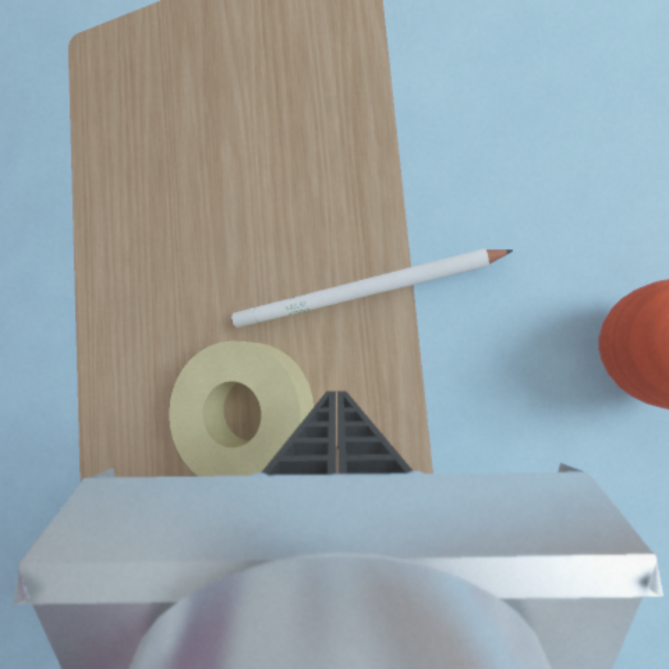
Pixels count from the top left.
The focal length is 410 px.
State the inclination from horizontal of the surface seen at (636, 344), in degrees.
Around 50 degrees
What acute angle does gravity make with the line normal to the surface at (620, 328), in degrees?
Around 65 degrees
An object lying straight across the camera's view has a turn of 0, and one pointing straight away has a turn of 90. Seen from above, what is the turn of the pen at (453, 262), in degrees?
Around 11 degrees
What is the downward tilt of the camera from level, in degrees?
Around 73 degrees
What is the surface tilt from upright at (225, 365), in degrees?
Around 90 degrees
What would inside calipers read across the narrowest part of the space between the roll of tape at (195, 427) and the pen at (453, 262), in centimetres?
Around 0.8 cm
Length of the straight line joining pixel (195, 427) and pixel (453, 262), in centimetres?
Around 14.7 cm
